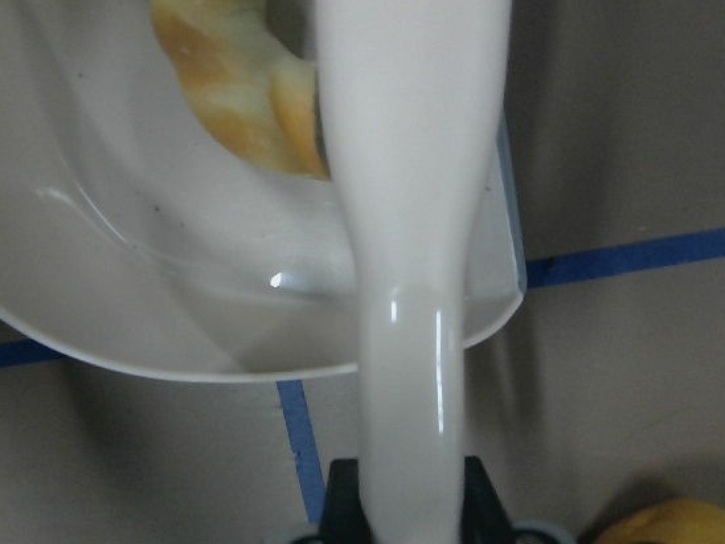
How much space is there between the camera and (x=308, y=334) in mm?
205

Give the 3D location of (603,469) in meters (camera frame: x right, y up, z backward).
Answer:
(0.088, -0.072, -0.223)

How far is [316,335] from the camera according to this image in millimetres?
203

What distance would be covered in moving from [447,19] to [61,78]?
14.3cm

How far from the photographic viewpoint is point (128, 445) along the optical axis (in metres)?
0.242

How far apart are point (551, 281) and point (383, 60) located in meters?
0.114

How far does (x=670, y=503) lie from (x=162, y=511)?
0.633ft

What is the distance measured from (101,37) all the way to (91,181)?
0.155 ft

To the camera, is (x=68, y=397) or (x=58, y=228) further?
(x=68, y=397)

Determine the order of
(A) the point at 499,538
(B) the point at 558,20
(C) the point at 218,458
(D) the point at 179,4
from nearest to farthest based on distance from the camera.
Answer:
(A) the point at 499,538 < (D) the point at 179,4 < (B) the point at 558,20 < (C) the point at 218,458

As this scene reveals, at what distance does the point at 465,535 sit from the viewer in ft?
0.449

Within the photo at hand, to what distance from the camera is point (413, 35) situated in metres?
0.121

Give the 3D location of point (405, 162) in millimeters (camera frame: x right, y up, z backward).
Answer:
(9, 22, -125)

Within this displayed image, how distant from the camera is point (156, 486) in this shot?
0.245m

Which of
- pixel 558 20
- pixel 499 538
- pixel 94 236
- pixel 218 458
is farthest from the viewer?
pixel 218 458

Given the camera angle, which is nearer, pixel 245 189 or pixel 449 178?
pixel 449 178

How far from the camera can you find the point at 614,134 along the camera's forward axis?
0.635 ft

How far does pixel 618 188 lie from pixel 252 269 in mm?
125

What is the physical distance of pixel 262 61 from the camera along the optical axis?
17.2cm

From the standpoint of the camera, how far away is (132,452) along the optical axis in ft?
0.797

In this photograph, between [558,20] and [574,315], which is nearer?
[558,20]

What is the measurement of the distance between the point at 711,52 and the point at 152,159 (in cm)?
18.0

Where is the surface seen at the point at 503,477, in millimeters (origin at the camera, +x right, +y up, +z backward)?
(53, -77, -229)
